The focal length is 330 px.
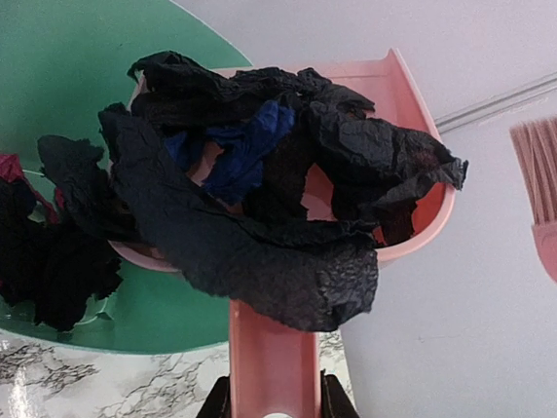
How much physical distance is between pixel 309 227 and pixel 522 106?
756mm

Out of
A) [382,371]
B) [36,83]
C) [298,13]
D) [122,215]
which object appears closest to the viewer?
[122,215]

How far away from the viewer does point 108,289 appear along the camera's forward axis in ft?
1.043

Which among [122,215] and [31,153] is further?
[31,153]

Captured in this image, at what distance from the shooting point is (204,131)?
11.2cm

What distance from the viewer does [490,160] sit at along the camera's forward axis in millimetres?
612

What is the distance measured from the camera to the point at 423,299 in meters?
0.672

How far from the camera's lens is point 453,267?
2.106ft

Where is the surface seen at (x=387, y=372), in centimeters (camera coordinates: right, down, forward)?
(26.3, 39.1, 69.4)

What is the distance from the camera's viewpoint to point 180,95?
113mm

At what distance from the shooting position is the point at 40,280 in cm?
24.1

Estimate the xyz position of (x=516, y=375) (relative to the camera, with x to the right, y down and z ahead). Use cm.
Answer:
(51.4, 35.1, 51.3)

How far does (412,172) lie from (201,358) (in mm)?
409

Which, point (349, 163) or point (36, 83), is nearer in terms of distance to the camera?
point (349, 163)

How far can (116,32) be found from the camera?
0.642 ft

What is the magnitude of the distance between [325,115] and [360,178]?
0.079 ft

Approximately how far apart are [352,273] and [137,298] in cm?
27.9
